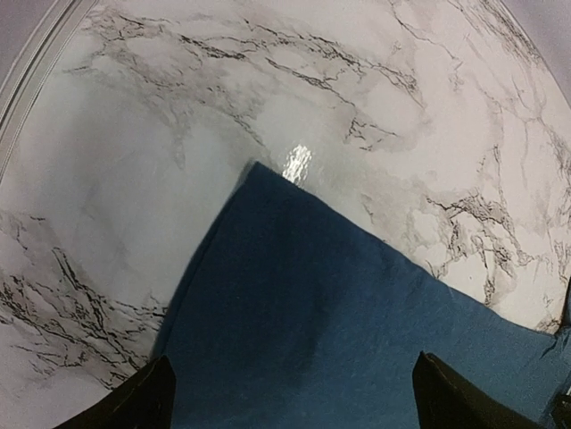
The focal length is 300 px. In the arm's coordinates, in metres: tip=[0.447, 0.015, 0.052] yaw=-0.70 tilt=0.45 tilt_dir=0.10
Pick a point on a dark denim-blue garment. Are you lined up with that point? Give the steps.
Dark denim-blue garment: pixel (300, 322)
Spot straight below the gripper: (262, 323)
Offset right in the image ~ 0.019 m
Offset up in the image ~ -0.002 m
Image right, in the arm's axes = (cos(yaw), sin(yaw)) = (cos(-0.70), sin(-0.70)) = (0.765, -0.644)
Image up, in the arm's axes = (-sin(yaw), cos(yaw)) = (0.644, 0.765)
Move = offset right * image right + offset up * image up = 0.019 * (0.765, -0.644) + (-0.002) * (0.644, 0.765) = (0.013, -0.014) m
Target = tip + move = (0.447, 0.015) + (0.013, -0.014) = (0.460, 0.001) m
Length of the move = sqrt(0.013**2 + (-0.014)**2) = 0.019 m
Lined up (within 0.02 m)? 0.019 < 0.02, so yes
